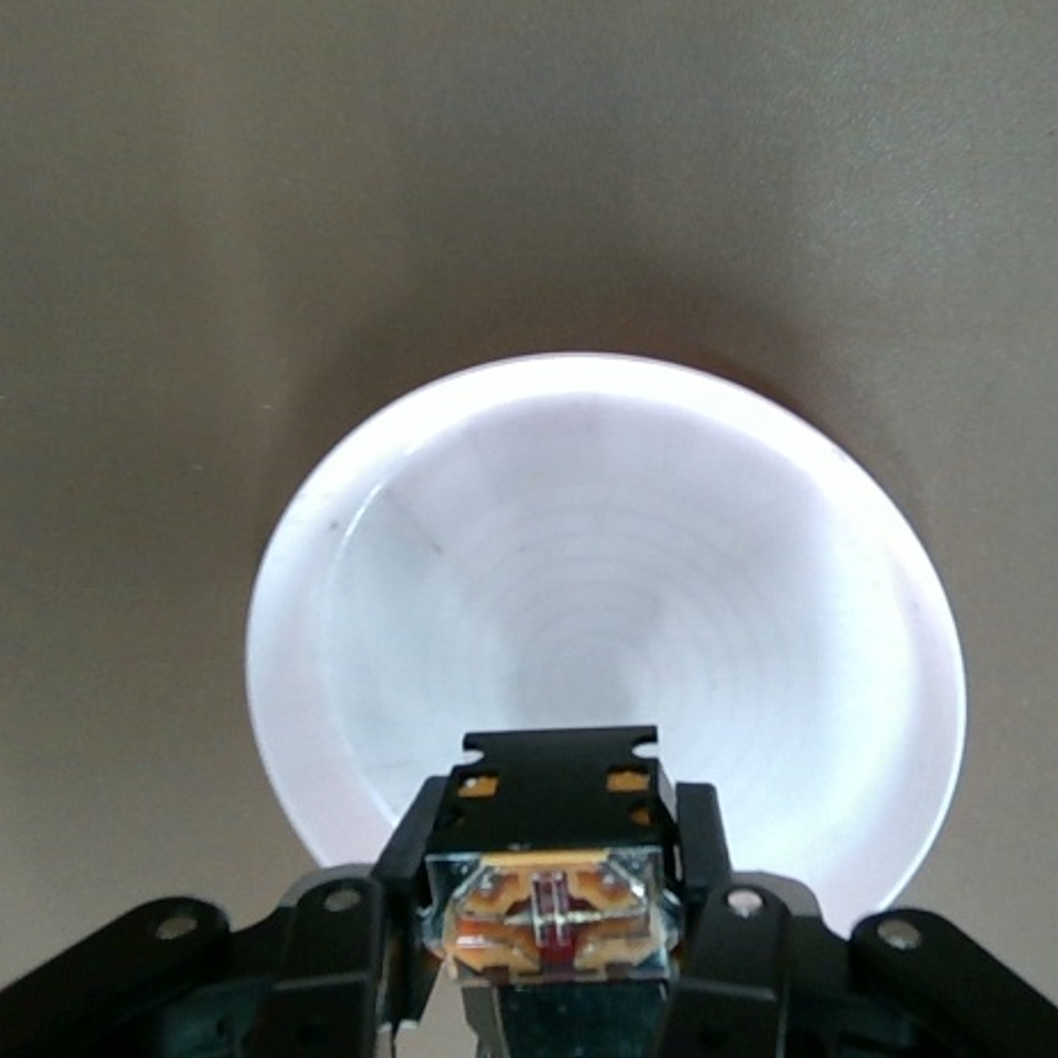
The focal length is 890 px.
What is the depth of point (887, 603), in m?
0.218
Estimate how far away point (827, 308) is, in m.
0.208
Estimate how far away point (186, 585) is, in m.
0.249
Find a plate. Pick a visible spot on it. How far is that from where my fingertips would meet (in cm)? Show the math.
Where the fingertips would meet: at (574, 834), depth ≈ 16.4 cm
Plate: at (553, 541), depth ≈ 22.7 cm
Ahead = object depth − fingertip depth = 22.7 − 16.4 = 6.3 cm
Right of the fingertips ≈ -1.0 cm
Down from the fingertips ≈ -5.2 cm
Distance = √(ahead² + right² + down²) = √(6.3² + (-1.0)² + (-5.2)²) = 8.2 cm
